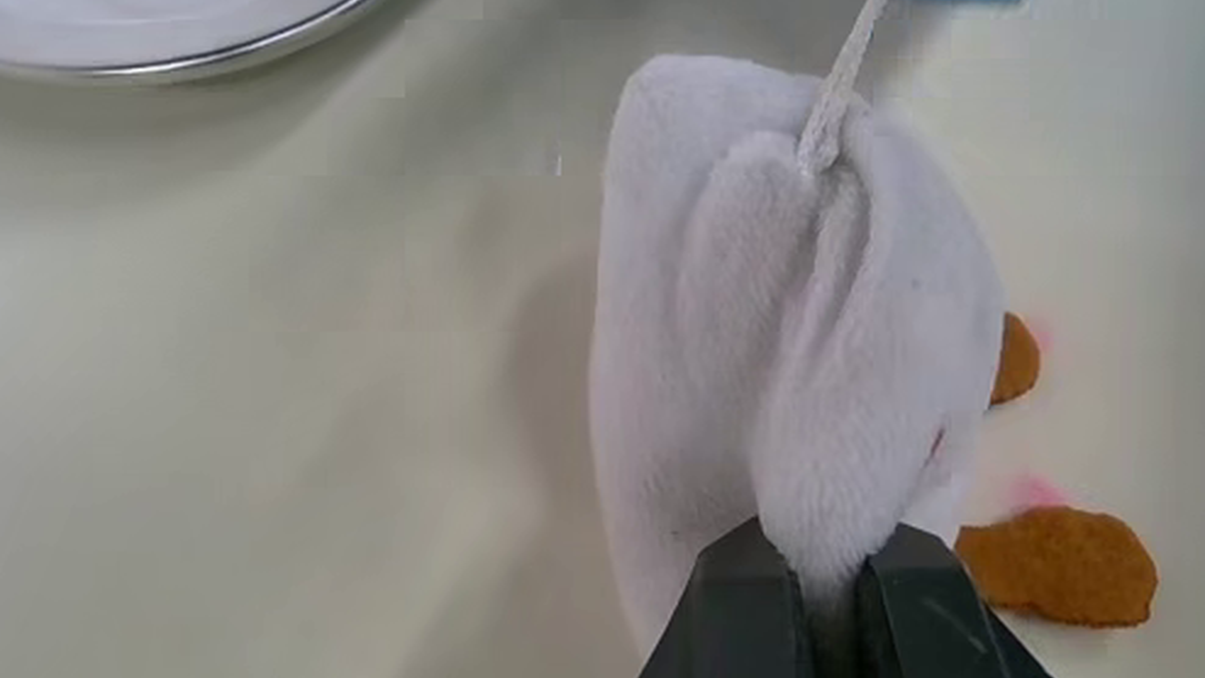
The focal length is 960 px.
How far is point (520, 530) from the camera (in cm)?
13.9
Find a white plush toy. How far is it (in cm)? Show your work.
Pixel: (801, 301)
Opposite edges: (602, 250), (998, 280)
Size in the image = sqrt((998 - 602)**2 + (280 - 250)**2) = 397 px
True size ~ 4.0 cm
Depth = focal length * true size / size in the image = 960 * 4.0 / 397 = 9.7 cm
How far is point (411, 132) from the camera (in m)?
0.18
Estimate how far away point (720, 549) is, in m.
0.08
